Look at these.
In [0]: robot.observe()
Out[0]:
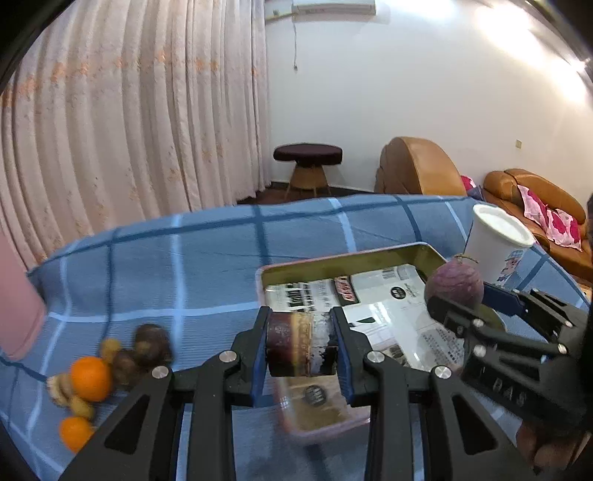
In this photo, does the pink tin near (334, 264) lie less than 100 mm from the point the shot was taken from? no
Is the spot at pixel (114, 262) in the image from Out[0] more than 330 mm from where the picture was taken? no
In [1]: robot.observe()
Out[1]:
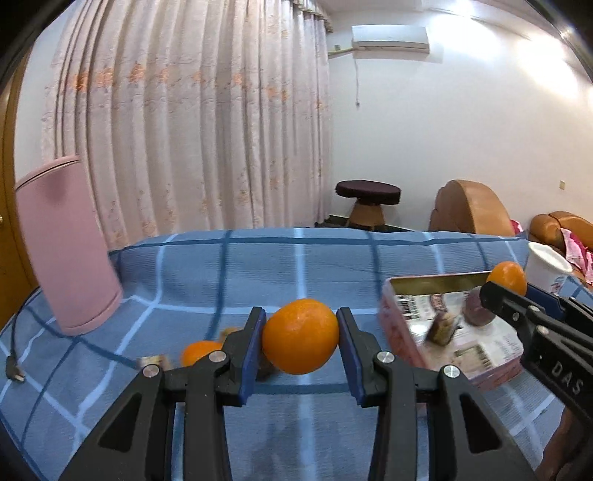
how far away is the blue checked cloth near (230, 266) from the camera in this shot 298 mm
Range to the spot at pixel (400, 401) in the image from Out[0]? 53 mm
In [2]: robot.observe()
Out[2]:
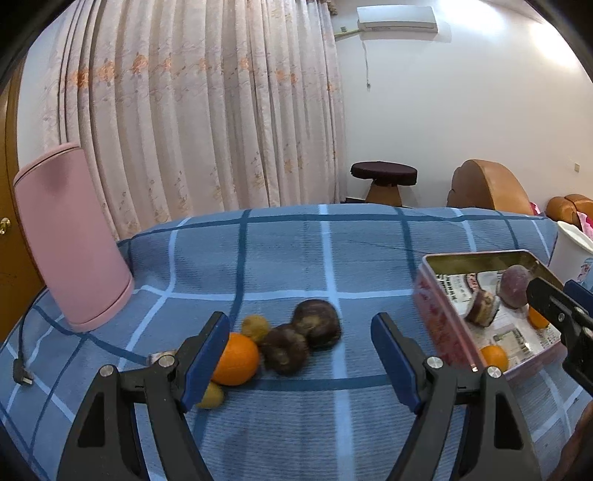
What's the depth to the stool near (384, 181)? 1824 mm
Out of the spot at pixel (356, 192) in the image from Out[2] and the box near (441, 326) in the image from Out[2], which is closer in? the box near (441, 326) in the image from Out[2]
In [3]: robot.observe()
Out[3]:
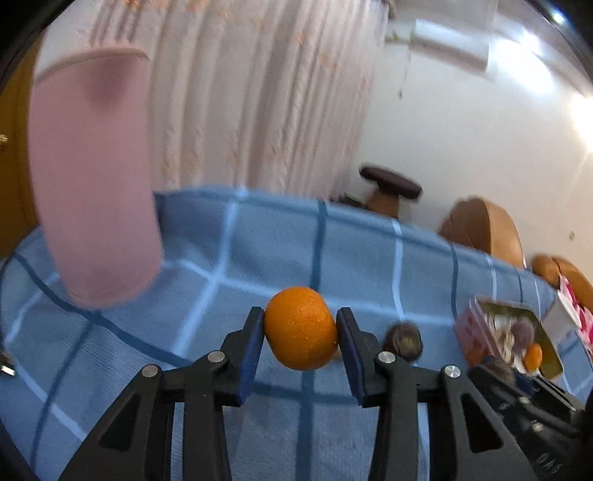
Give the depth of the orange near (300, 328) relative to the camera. 101 mm
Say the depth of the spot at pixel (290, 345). 100 mm
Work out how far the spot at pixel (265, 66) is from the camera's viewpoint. 831 mm
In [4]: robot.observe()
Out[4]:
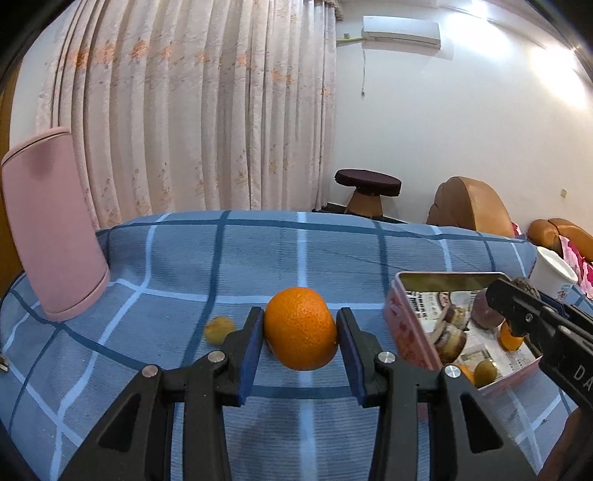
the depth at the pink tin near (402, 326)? 187 mm
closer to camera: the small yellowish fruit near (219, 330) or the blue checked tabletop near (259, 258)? the small yellowish fruit
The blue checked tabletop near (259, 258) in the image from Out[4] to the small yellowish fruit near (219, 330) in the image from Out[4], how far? 112 mm
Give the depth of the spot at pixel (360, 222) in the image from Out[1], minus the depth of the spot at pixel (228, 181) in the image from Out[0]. 293 mm
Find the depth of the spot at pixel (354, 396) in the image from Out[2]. 139 mm
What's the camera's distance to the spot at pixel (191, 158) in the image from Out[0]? 1214 mm
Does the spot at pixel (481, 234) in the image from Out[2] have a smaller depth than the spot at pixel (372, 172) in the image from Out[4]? yes
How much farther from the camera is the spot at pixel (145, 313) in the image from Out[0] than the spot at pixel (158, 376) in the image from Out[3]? 145 mm
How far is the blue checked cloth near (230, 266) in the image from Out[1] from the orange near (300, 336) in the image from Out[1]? 226 mm
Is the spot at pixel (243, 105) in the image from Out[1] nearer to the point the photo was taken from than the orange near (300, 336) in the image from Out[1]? no
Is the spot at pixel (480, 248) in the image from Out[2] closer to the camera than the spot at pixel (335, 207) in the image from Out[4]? yes
